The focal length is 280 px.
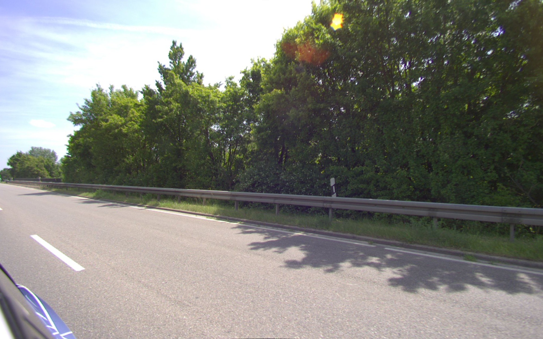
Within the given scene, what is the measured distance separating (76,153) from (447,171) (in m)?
36.3

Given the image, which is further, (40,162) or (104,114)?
(40,162)

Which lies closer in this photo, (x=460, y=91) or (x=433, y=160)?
(x=460, y=91)

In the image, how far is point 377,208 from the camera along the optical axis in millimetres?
7131

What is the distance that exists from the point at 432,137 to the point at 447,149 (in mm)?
537

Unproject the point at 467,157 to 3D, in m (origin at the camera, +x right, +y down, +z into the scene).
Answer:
(5.80, -0.30, 8.15)

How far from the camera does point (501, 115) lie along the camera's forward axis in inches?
306

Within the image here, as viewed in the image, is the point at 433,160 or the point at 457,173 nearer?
the point at 457,173

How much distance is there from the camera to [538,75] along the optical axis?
6.62 metres

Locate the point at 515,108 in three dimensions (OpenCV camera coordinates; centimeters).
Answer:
(683, -161, 776)

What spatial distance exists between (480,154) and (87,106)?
98.2 feet

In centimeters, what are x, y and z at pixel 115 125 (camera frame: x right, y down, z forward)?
(-1212, -339, 2254)

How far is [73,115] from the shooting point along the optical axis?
973 inches

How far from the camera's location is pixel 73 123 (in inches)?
1007

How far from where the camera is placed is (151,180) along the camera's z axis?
2087cm

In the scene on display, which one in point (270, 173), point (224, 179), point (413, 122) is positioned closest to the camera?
point (413, 122)

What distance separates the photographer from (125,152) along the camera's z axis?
2502cm

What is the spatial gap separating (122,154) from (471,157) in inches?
1047

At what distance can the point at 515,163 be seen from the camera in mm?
8618

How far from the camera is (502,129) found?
821 centimetres

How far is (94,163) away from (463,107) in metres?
33.1

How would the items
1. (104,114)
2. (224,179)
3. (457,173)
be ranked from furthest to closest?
(104,114), (224,179), (457,173)

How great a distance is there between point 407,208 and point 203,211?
660 cm
